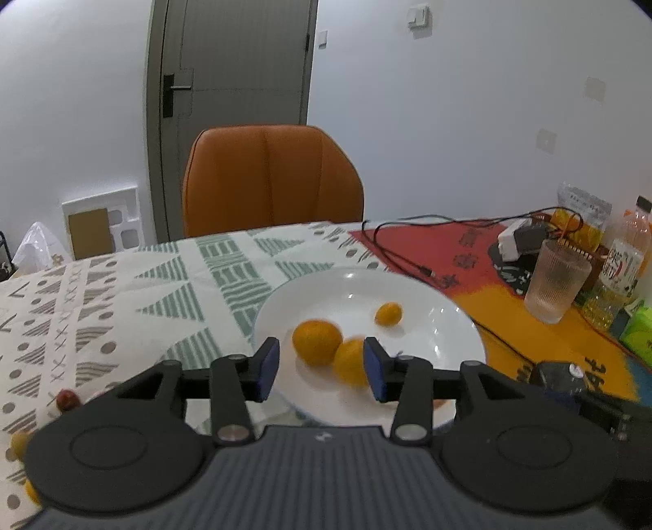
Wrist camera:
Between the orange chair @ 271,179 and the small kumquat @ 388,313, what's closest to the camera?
small kumquat
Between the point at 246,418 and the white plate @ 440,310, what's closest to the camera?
point at 246,418
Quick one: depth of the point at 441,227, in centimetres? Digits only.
59.5
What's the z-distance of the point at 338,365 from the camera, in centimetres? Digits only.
22.4
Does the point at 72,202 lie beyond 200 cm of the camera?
no
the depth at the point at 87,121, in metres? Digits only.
1.020
